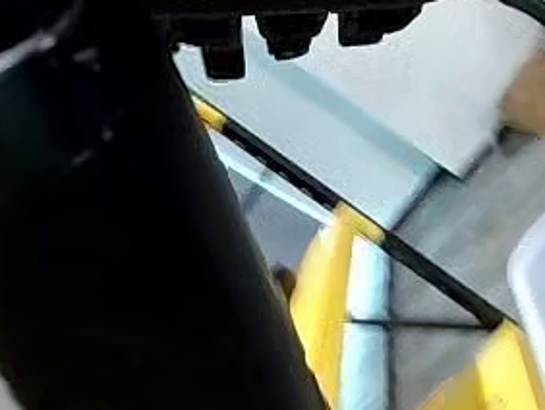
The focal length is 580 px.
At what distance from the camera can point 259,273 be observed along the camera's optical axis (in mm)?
73

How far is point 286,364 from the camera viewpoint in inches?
3.06

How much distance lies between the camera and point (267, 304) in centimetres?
7.4

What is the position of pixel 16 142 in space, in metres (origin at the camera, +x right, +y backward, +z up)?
(-0.023, -0.051, 0.006)

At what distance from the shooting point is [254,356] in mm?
72

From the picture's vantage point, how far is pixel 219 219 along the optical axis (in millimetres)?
66

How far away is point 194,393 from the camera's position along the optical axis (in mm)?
69

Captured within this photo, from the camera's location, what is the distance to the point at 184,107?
6.2cm

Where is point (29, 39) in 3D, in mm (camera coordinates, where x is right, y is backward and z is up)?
(-22, -51, 15)

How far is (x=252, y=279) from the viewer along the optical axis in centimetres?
7.1

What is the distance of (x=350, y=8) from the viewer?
0.251ft
